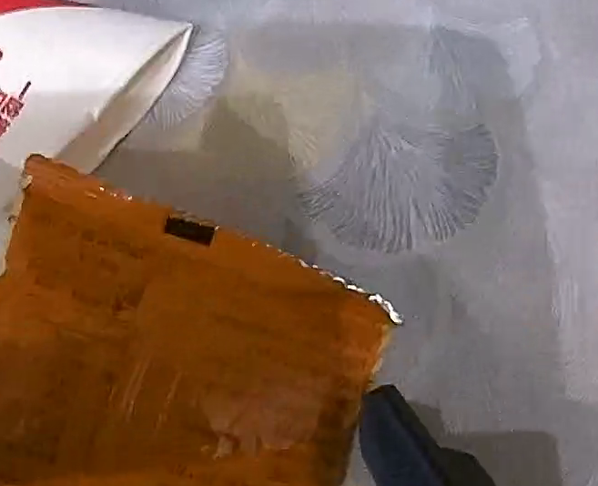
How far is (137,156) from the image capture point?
0.562 ft

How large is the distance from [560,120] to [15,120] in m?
0.162

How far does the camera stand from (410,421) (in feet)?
0.334

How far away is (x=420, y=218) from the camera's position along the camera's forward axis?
143 millimetres

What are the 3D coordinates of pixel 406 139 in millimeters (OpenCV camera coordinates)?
(31, -28, 154)

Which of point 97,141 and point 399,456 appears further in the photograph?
point 97,141

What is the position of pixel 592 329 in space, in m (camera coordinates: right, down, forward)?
(0.072, 0.020, 0.121)

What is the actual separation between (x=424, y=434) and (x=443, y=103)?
9.7 cm

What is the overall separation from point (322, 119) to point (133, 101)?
6.4 centimetres

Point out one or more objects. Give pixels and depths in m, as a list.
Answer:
- orange snack wrapper (157, 440): 0.100 m

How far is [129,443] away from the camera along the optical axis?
0.099 meters

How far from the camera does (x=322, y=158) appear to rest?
157 mm

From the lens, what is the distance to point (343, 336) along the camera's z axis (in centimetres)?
11.3

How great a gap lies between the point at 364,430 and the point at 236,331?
0.034 meters

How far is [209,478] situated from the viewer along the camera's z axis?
10.1 cm

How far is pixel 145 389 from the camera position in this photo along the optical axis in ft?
0.332

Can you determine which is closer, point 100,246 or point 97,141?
point 100,246

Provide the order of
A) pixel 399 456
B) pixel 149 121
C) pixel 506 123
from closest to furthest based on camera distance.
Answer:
pixel 399 456 < pixel 506 123 < pixel 149 121
